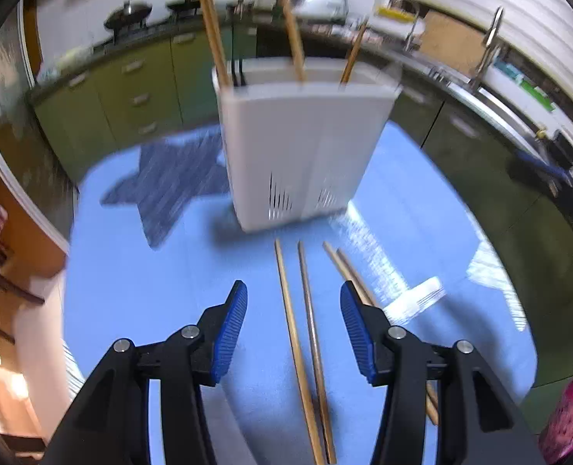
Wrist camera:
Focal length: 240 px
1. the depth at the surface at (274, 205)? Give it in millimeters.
227 mm
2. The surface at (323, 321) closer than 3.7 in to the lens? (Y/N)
N
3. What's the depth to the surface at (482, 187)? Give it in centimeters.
54.0 cm
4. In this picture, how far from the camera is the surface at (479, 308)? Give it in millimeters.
216 mm
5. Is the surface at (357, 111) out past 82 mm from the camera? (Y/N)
Y
